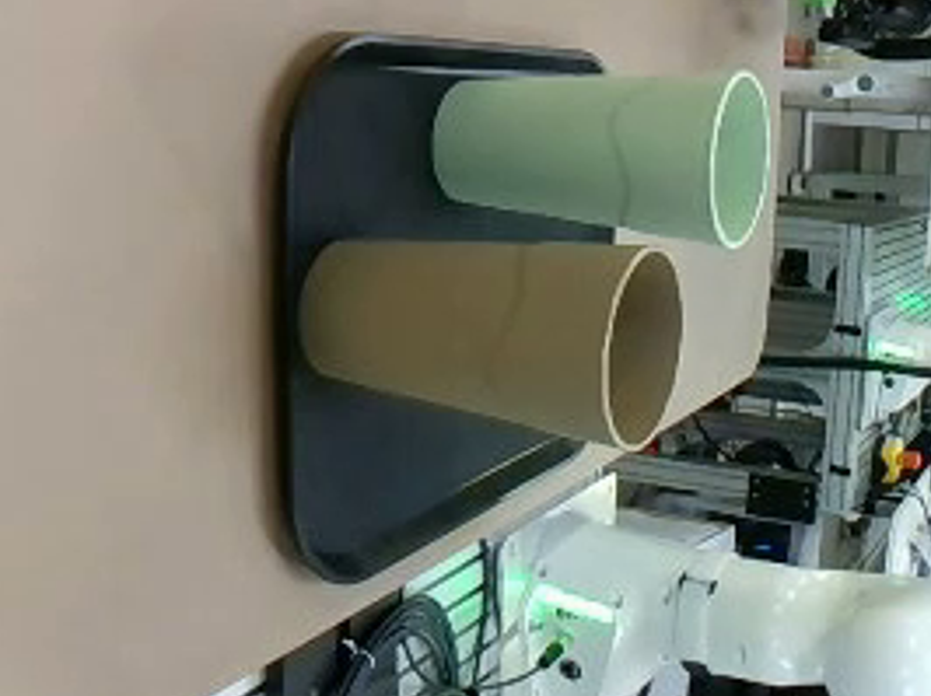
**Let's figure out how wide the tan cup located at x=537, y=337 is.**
Around 0.073 metres.

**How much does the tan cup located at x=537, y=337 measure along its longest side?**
Around 0.169 metres.

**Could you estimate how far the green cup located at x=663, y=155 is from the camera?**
Around 0.581 metres.

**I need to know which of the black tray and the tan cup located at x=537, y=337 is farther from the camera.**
The black tray.

